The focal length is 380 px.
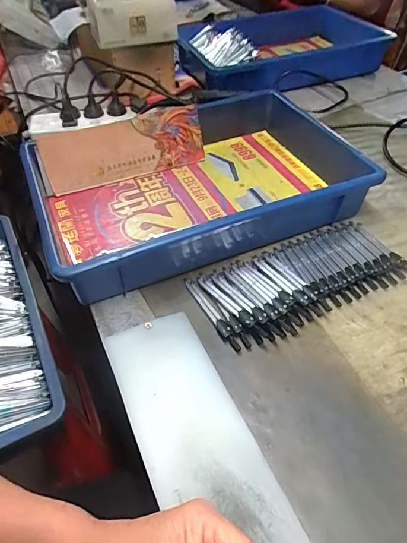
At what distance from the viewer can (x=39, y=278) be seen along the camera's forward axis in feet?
2.548

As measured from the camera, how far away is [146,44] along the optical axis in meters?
0.733

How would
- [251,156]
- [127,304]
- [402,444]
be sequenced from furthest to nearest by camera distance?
[251,156] → [127,304] → [402,444]

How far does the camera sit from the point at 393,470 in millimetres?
327

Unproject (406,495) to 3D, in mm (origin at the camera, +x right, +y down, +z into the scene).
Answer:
(166, 183, 314)

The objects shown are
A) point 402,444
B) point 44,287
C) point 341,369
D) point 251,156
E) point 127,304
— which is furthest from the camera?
point 44,287

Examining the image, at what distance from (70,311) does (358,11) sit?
1066 mm

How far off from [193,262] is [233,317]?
10.1 cm

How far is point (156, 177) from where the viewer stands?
0.599 metres

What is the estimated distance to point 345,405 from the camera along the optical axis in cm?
36.7

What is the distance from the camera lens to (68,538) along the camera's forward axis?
0.227m

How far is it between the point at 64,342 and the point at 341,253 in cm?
62.0

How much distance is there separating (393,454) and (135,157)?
0.493 m

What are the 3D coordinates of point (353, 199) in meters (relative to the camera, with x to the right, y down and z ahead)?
(0.195, -0.094, 0.499)

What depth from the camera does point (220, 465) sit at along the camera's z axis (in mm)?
323

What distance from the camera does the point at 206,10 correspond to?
1.085 meters

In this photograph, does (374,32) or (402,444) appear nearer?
(402,444)

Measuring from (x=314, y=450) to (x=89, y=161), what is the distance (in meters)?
0.462

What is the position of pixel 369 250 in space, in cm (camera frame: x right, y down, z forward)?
(21.1, -2.7, 48.9)

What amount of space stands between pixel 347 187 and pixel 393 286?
0.429ft

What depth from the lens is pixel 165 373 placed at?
14.88 inches

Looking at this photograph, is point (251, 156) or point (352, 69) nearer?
point (251, 156)

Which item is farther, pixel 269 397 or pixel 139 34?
pixel 139 34
